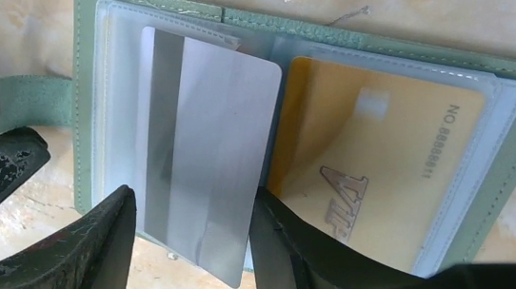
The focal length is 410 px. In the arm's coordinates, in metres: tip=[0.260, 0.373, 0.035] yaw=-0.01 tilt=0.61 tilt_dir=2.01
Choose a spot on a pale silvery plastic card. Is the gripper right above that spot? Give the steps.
Pale silvery plastic card: at (209, 134)
Going straight down, the gripper lands at: (194, 190)
Gap right in the picture ≈ 0.007 m
Gap up in the picture ≈ 0.022 m
Picture right, in the arm's axes = (cos(yaw), sin(yaw)) = (cos(-0.01), sin(-0.01)) = (1.000, -0.010)
Picture up, in the arm's axes = (-sin(yaw), cos(yaw)) = (0.010, 1.000)
Move = gap right * picture right + gap up * picture up = 0.007 * (1.000, -0.010) + 0.022 * (0.010, 1.000) = (0.007, 0.022) m
Target = tip + move = (0.260, 0.373) + (0.007, 0.022) = (0.267, 0.395) m
Length of the move = sqrt(0.007^2 + 0.022^2) = 0.023 m
Lined up (within 0.02 m)? 0.023 >= 0.02, so no
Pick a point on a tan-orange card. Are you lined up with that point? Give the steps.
Tan-orange card: at (371, 163)
Going straight down, the gripper lands at: (194, 190)
Gap right in the picture ≈ 0.060 m
Gap up in the picture ≈ 0.016 m
Picture right, in the arm's axes = (cos(yaw), sin(yaw)) = (cos(-0.01), sin(-0.01)) = (1.000, -0.010)
Picture up, in the arm's axes = (-sin(yaw), cos(yaw)) = (0.010, 1.000)
Move = gap right * picture right + gap up * picture up = 0.060 * (1.000, -0.010) + 0.016 * (0.010, 1.000) = (0.060, 0.015) m
Target = tip + move = (0.260, 0.373) + (0.060, 0.015) = (0.320, 0.388) m
Length of the move = sqrt(0.060^2 + 0.015^2) = 0.062 m
Lined up (within 0.02 m)? 0.062 >= 0.02, so no
